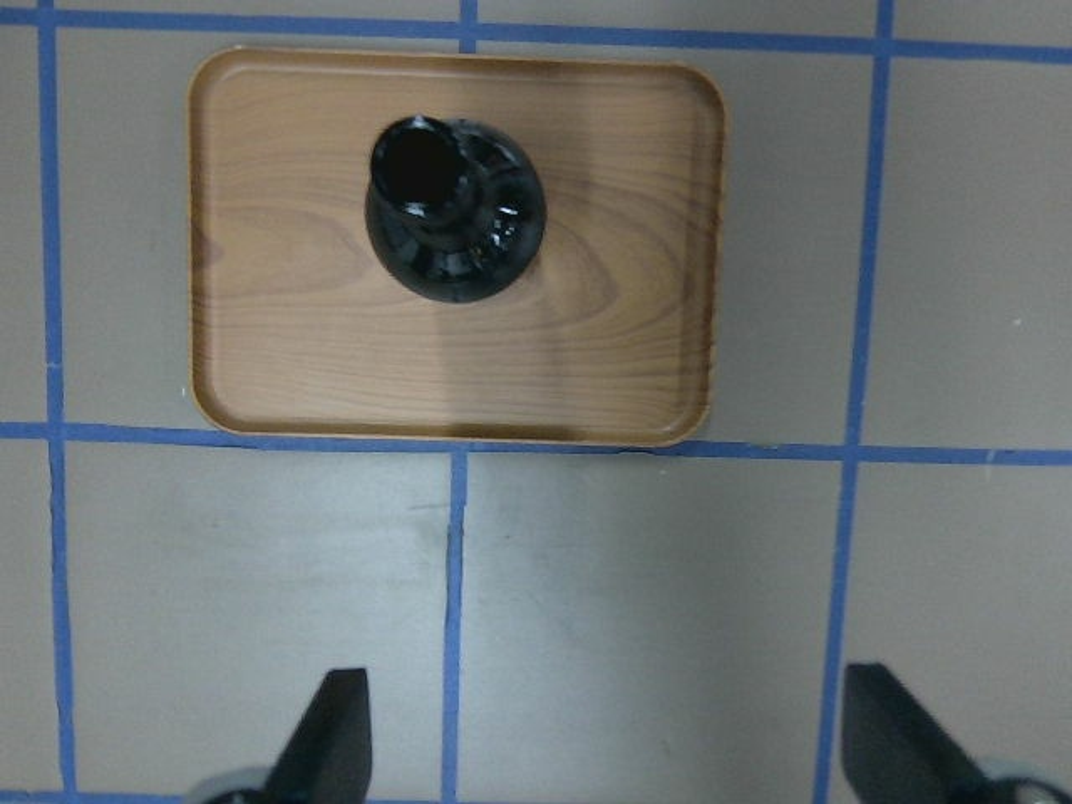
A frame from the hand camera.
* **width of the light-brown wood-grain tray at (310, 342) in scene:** 311 millimeters.
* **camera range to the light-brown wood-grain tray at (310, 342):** 466 millimeters.
